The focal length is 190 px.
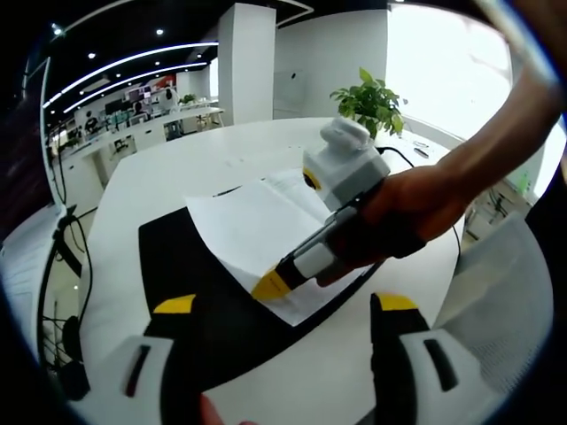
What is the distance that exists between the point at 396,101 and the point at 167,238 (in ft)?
3.50

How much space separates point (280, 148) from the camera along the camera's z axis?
2.107ft

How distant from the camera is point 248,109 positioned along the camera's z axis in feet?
8.40

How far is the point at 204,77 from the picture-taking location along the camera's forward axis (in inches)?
207.69

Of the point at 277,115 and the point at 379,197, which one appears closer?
the point at 379,197

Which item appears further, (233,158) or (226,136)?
(226,136)

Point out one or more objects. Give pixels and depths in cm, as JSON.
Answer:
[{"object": "potted plant", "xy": [373, 103], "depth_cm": 71.6}]

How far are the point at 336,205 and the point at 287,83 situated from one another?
3.61 metres

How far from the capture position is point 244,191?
0.39m

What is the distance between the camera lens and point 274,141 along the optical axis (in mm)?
714

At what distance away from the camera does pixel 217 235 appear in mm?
286

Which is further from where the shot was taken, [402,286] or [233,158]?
[233,158]

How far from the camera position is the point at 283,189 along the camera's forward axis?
38.7cm

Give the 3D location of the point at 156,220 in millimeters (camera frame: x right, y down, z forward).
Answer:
(-260, 17, 311)

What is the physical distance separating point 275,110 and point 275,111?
35 millimetres

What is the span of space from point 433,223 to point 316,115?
10.420ft

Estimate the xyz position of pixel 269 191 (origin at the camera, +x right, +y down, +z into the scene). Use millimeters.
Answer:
(-32, -43, 383)

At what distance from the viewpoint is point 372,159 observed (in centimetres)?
14.5
